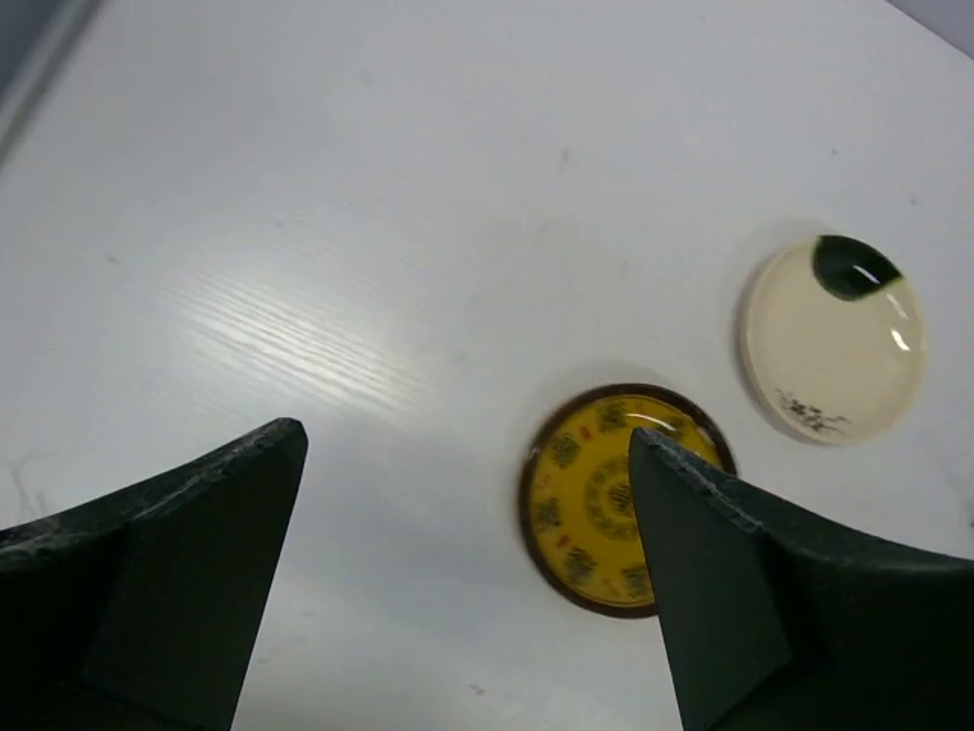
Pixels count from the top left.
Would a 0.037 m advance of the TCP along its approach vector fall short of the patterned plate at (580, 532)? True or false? true
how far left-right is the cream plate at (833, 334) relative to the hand 0.265 m to the right
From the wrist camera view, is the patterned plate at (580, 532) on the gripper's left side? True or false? false
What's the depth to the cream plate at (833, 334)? around 0.446 m
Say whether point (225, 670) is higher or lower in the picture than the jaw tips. lower
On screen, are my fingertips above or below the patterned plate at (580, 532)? above
